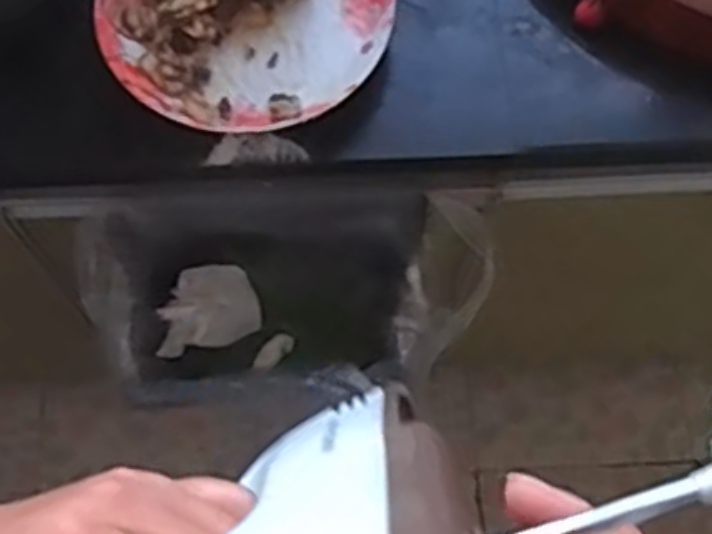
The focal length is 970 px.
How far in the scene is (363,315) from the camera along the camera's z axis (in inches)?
30.94

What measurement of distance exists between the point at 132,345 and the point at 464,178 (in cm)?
28.0

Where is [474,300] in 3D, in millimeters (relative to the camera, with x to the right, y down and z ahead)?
(94, 23, 778)

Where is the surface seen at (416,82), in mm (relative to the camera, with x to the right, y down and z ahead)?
(42, -128, 656)

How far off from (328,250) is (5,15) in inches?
11.81

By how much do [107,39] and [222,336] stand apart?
259mm

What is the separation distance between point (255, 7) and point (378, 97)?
105mm

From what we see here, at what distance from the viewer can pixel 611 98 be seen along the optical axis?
656 mm

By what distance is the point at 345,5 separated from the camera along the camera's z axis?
0.661 m

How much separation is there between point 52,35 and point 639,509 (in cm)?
55.1

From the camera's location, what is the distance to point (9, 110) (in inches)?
26.74

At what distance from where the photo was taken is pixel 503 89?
65.7 cm

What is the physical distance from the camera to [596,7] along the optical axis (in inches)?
25.80

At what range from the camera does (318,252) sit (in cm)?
78.0

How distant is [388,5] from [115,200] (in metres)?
0.258

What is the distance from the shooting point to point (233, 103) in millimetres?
634

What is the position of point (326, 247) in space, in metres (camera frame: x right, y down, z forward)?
(-0.023, -0.019, 0.778)

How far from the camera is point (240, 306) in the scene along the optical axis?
0.777 m
